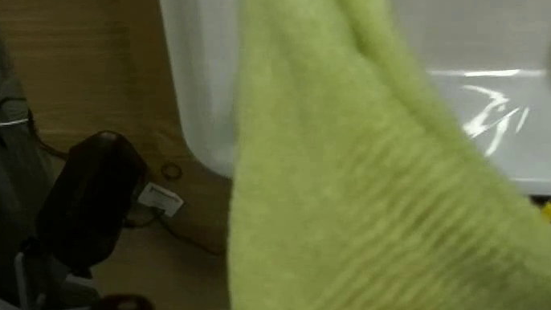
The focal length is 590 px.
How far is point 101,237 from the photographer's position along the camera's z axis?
2.478ft

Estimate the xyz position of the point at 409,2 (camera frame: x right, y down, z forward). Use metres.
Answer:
(0.085, -0.098, 0.398)

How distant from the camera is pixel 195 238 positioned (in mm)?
908

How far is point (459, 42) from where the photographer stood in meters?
0.412

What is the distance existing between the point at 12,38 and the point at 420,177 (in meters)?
0.755

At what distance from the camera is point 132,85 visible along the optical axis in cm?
76.1

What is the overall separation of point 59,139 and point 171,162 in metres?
0.176

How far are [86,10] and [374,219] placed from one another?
669 mm

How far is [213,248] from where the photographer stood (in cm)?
91.7

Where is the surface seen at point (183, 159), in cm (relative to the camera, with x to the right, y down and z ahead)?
(-12.8, 0.6, 81.2)

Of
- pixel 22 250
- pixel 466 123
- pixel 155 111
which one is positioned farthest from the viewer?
pixel 22 250

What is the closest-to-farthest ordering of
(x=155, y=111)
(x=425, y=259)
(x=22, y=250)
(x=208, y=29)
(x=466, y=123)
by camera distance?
1. (x=425, y=259)
2. (x=208, y=29)
3. (x=466, y=123)
4. (x=155, y=111)
5. (x=22, y=250)

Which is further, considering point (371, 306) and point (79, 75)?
point (79, 75)

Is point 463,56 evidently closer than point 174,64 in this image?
No

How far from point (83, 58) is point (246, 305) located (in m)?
0.690

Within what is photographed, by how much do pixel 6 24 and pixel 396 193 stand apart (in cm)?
74.4

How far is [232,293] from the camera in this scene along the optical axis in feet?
0.403

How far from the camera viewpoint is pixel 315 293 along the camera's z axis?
0.359ft

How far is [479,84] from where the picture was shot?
0.420m

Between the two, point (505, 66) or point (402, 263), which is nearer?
point (402, 263)

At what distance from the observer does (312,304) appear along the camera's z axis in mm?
110

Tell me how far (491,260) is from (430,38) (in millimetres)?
333

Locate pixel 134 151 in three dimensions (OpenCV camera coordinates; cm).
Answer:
(-20.1, -0.5, 83.3)
